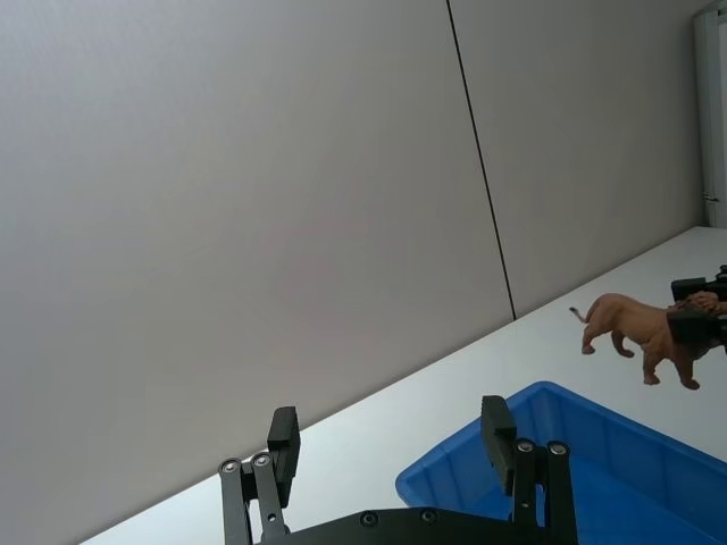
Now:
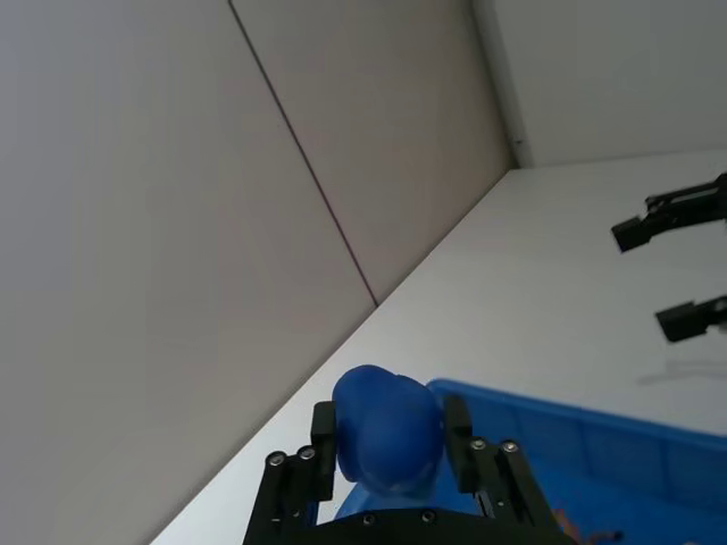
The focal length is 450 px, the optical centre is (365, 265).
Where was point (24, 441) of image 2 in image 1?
[238, 327]
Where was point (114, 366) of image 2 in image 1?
[301, 296]
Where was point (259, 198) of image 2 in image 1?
[437, 199]
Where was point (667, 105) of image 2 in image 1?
out of view
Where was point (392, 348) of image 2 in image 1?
[518, 356]
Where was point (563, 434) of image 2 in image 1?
[648, 456]
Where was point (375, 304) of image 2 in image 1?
[513, 318]
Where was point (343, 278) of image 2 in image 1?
[490, 285]
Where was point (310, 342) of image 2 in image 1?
[447, 330]
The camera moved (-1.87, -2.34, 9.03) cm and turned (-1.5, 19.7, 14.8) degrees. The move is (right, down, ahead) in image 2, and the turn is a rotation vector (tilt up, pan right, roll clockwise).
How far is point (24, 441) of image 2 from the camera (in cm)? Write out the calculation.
Match in image 1: (238, 327)
Lens distortion: small
Without the rotation = (238, 327) rotated by (1.5, -19.7, -14.8) degrees = (72, 382)
Parallax in y = 382 - 441 = -59 px
Pixels from centre = 382 - 265 = 117 px
Depth = (focal length × move down - pixels from centre × move ahead) / parallax = (450 × (-2.34) - 117 × 9.03) / (-59) = (-1053 - 1056.51) / (-59) = -2109.51 / (-59) = 35.8 cm
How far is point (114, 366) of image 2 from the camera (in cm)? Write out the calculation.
Match in image 1: (301, 296)
Lens distortion: small
Without the rotation = (301, 296) rotated by (1.5, -19.7, -14.8) degrees = (140, 326)
Parallax in y = 326 - 366 = -40 px
Pixels from centre = 326 - 265 = 61 px
Depth = (focal length × move down - pixels from centre × move ahead) / parallax = (450 × (-2.34) - 61 × 9.03) / (-40) = (-1053 - 550.83) / (-40) = -1603.83 / (-40) = 40.1 cm
